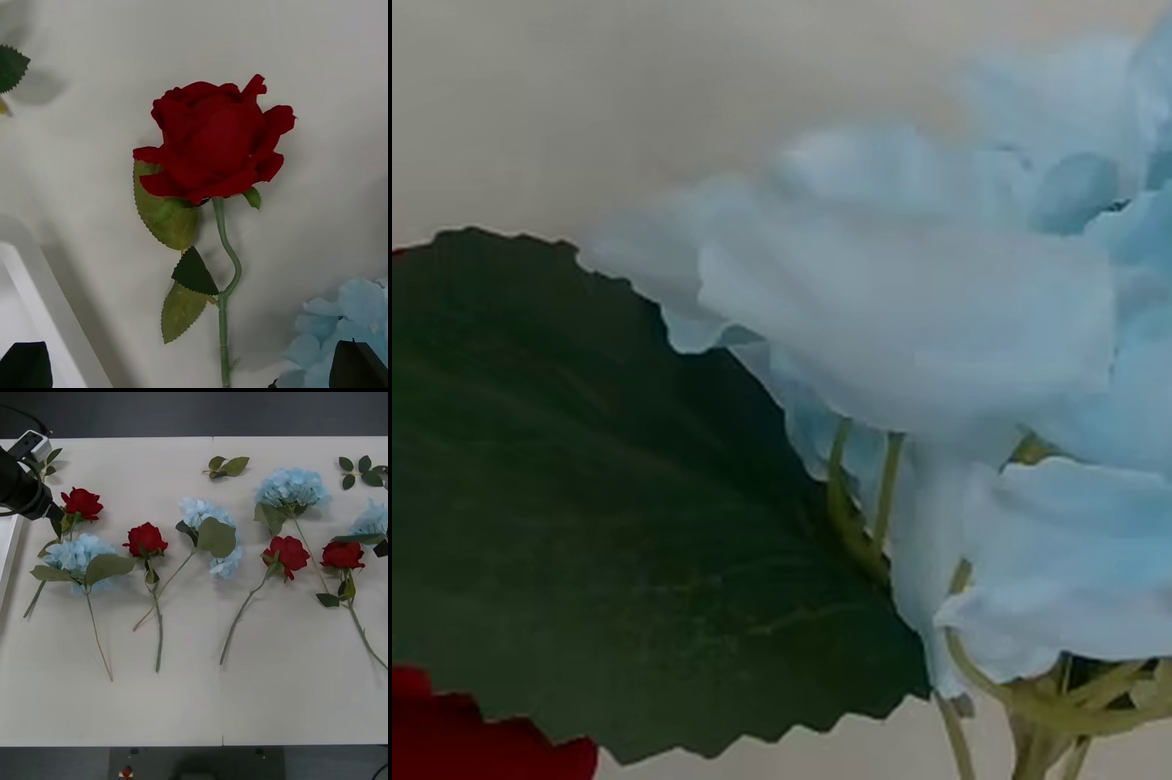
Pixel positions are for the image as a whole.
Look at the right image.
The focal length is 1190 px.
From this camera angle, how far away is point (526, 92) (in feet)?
0.680

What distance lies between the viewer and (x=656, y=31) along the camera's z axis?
207 mm

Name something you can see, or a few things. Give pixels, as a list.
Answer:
- big leaf (505,476)

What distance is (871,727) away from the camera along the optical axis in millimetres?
220

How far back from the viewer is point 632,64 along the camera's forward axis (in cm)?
20.8

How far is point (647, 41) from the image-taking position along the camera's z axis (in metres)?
0.207

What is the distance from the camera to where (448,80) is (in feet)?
0.678

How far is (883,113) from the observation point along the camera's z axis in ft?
0.690
